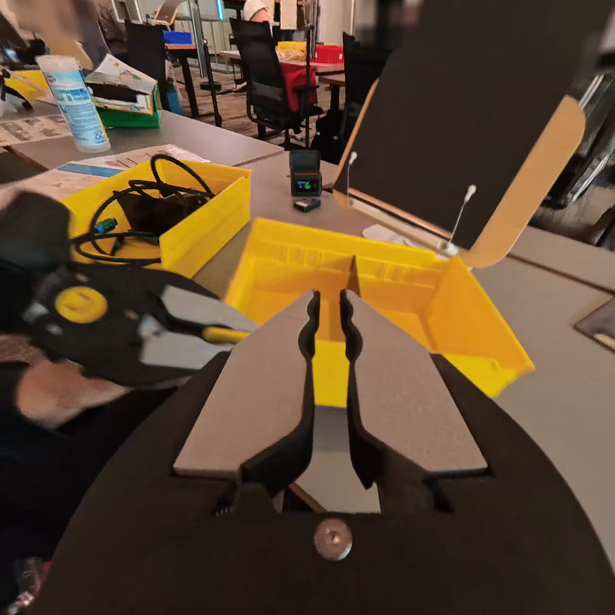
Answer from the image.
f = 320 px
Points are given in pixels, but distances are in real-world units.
Operator: Work out how far the spot at pixel (499, 134) is from the spot at pixel (339, 150).
Robot: Roughly 281.6 cm
Operator: What's the 3D distance the spot at pixel (242, 216) to the spot at pixel (371, 72)?
Robot: Roughly 202.4 cm
Operator: Please determine how far apart the spot at pixel (59, 62) and the spot at pixel (97, 222) are.
Robot: Roughly 59.7 cm
Operator: How far off is the spot at pixel (418, 240) from whoever took this picture?
Robot: Roughly 49.8 cm
Operator: For my depth test, please say which of the spot at pixel (242, 216) and the spot at pixel (371, 72) is the farther object.
Robot: The spot at pixel (371, 72)
Operator: From the camera, how far is the spot at pixel (97, 222)?
Robot: Roughly 59.0 cm
